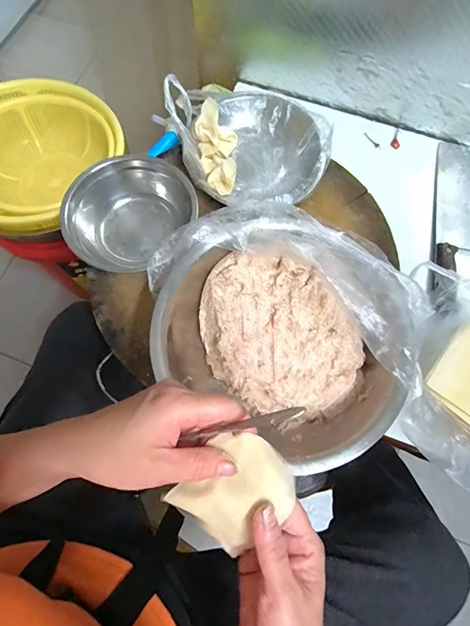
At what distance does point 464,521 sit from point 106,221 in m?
1.12

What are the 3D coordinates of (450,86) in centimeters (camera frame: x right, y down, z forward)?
(34.7, -36.5, 58.8)

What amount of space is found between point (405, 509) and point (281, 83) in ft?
2.38

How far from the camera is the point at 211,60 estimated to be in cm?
68.1

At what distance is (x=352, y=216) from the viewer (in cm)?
53.6

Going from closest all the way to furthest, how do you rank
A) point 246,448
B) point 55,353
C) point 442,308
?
point 246,448 < point 442,308 < point 55,353

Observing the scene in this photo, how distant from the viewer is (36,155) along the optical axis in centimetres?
79.2

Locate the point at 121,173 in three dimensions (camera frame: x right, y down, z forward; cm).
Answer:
(-14.9, -18.3, 48.0)

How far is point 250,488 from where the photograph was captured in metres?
0.26

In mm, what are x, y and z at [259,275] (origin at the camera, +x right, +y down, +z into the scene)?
(27, -43, 416)

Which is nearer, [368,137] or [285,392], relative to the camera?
[285,392]

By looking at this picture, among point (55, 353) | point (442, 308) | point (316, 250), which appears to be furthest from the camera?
point (55, 353)

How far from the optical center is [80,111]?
779 mm

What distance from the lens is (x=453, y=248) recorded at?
21.72 inches

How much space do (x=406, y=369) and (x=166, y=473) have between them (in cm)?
25.3

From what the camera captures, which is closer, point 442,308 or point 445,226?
point 442,308

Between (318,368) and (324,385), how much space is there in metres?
0.02

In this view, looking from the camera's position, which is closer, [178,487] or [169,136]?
[178,487]

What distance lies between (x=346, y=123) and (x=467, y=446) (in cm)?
53.9

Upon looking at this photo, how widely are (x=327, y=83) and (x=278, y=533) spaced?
2.289 ft

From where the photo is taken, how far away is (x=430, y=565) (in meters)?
0.41

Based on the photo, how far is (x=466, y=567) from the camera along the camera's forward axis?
1.379 ft

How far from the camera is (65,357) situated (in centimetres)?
52.1
